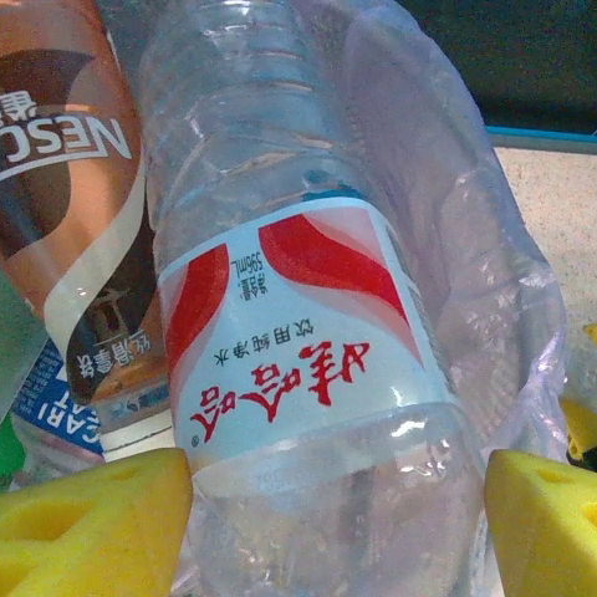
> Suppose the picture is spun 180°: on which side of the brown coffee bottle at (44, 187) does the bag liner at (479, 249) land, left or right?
left
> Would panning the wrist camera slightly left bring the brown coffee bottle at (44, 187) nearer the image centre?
yes
